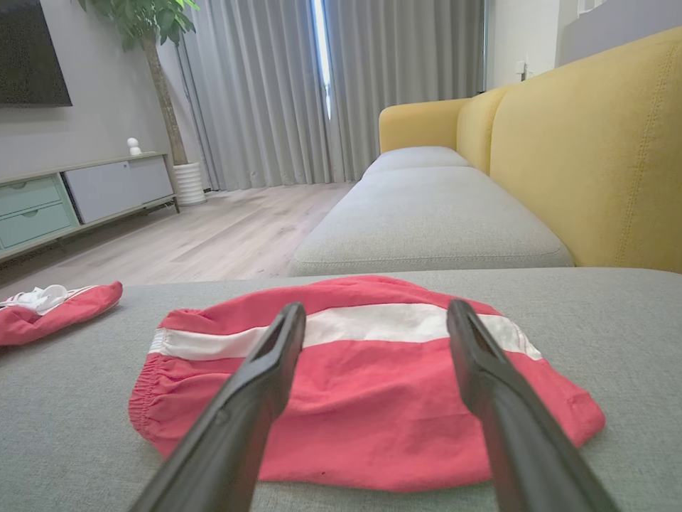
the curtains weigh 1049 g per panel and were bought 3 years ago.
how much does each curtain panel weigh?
1049 g

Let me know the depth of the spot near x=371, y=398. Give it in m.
0.21 metres

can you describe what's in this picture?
a gripper is held over a red and white piece of clothing on a grey sofa seat, with another red and white item to the left and a living room with curtains, a plant and a low cabinet behind.

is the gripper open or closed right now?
it's open

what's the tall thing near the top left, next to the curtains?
a potted plant

